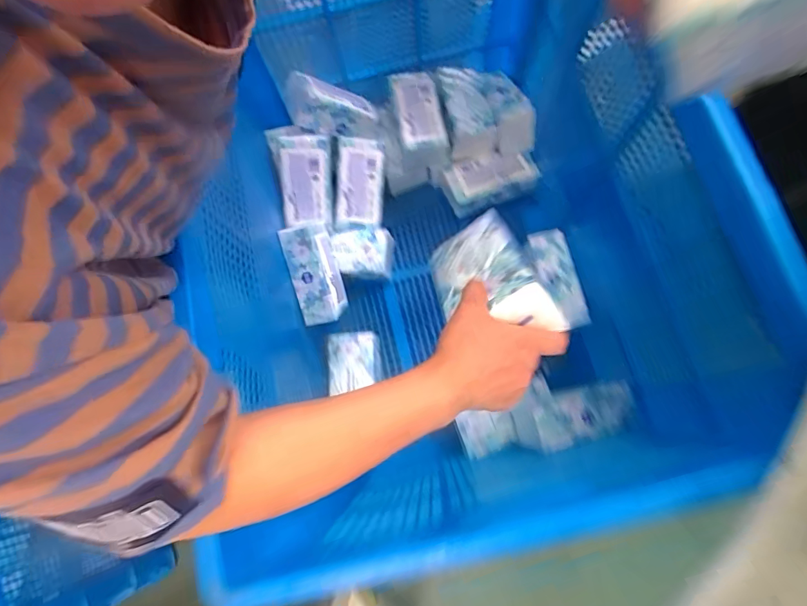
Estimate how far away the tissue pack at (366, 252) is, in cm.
86.8
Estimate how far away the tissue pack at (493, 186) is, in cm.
88.0
